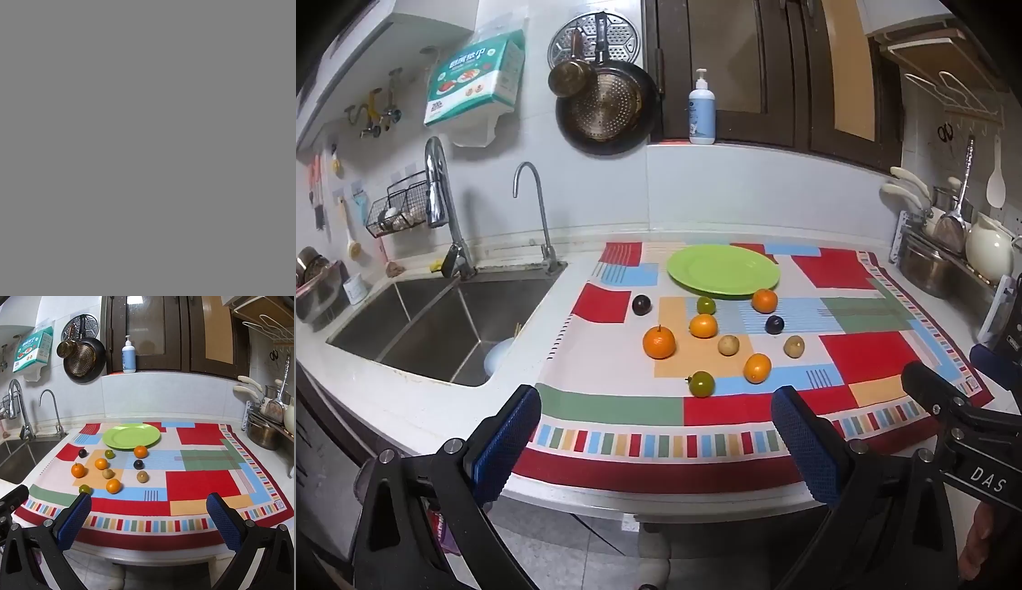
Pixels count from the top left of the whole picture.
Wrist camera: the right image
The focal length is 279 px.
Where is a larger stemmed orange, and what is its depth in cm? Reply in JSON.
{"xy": [659, 342], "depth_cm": 32.5}
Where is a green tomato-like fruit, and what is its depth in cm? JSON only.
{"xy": [701, 383], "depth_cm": 27.9}
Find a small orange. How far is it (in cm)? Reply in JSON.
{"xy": [758, 368], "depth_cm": 28.7}
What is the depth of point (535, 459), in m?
0.220
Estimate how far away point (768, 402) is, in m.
0.272
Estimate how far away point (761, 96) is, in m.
0.506
